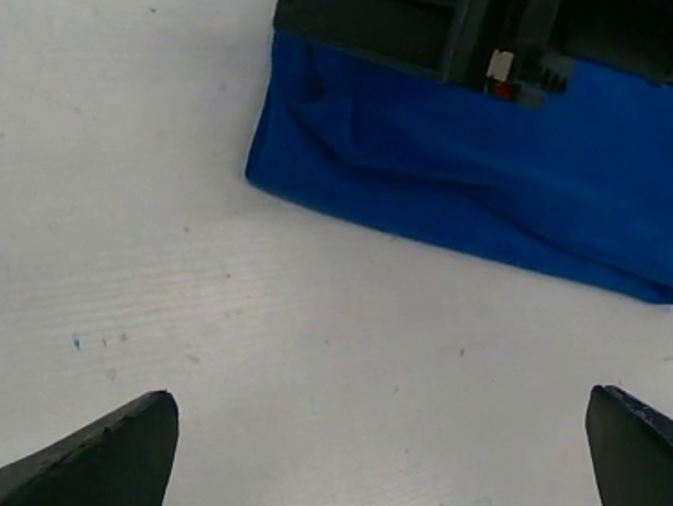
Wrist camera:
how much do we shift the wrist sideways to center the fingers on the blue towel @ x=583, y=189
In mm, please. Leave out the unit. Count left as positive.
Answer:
-110
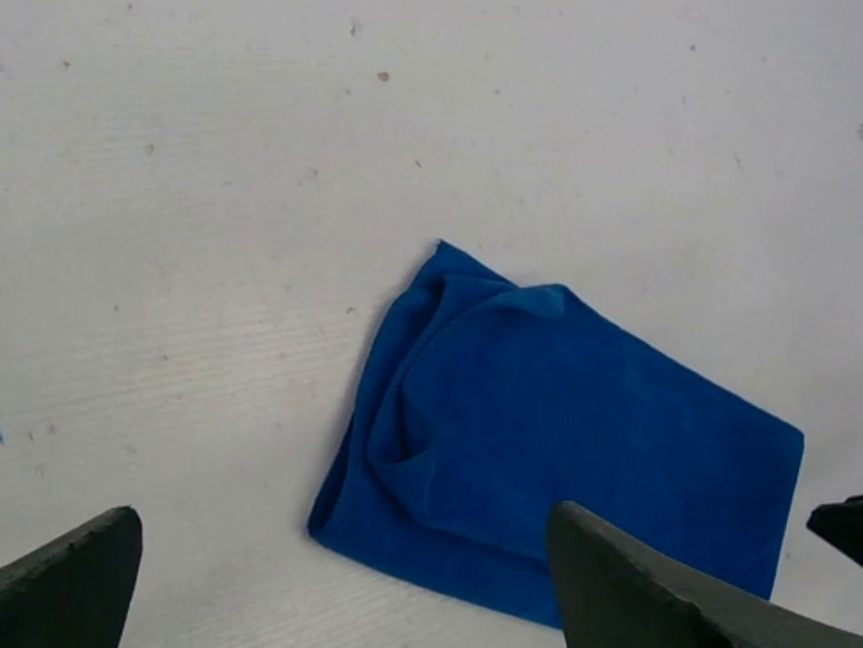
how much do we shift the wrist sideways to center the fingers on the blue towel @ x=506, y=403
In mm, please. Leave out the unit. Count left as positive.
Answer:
-73
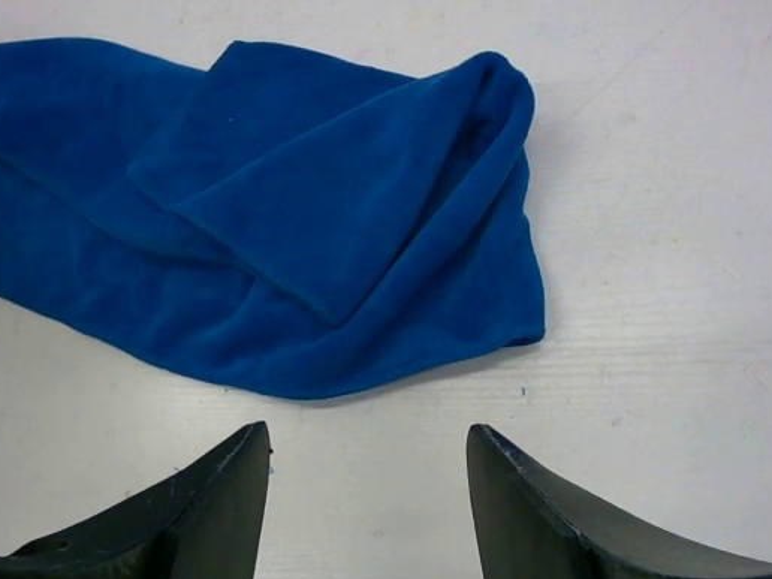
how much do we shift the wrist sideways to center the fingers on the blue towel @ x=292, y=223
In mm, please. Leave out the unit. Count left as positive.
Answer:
36
